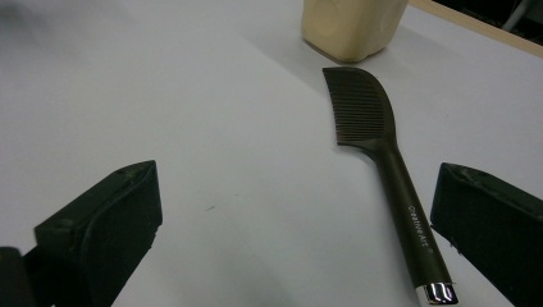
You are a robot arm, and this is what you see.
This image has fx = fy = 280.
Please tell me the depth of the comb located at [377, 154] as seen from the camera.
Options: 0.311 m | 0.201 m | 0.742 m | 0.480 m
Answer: 0.201 m
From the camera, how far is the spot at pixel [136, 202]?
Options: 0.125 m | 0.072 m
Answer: 0.072 m
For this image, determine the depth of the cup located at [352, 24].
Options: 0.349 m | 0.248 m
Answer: 0.248 m
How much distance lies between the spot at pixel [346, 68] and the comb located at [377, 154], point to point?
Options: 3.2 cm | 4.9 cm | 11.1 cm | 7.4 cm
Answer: 11.1 cm
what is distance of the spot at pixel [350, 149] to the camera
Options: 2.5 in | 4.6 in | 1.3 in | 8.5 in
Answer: 8.5 in
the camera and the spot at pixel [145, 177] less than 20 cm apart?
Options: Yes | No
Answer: Yes
